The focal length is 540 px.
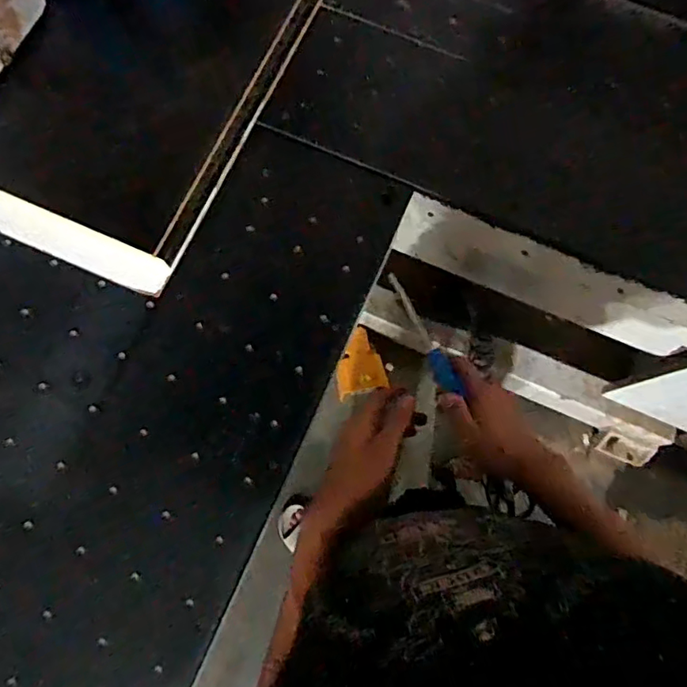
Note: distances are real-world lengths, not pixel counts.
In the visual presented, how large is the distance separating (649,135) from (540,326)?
723mm

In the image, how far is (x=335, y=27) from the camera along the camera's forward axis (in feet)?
2.851

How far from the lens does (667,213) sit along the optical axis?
0.875 metres

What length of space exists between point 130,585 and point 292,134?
663 mm

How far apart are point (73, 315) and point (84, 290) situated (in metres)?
0.037

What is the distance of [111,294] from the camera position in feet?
2.471

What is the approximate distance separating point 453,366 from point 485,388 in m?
0.113

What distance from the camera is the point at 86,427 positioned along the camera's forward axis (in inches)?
28.23

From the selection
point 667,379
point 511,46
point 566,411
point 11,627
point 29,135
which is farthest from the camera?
point 566,411

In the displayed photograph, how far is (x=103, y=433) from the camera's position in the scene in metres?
0.716

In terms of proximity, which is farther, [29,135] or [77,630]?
[29,135]

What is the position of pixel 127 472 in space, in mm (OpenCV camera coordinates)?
(-281, 168, 705)

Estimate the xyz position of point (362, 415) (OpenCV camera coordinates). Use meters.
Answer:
(0.021, 0.077, 0.575)

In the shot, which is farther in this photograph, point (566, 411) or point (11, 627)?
point (566, 411)

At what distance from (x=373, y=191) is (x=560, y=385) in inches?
41.08

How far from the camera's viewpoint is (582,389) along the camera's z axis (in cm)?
155.2

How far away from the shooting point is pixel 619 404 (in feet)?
5.044

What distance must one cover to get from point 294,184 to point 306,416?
34.5cm

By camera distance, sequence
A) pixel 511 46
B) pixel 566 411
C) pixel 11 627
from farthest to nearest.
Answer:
pixel 566 411, pixel 511 46, pixel 11 627

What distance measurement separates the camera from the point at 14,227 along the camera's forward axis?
77.4 cm

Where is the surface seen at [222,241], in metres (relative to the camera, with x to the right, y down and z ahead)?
(-0.176, -0.147, 0.785)

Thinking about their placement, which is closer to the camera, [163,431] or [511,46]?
[163,431]

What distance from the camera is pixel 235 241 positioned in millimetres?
787
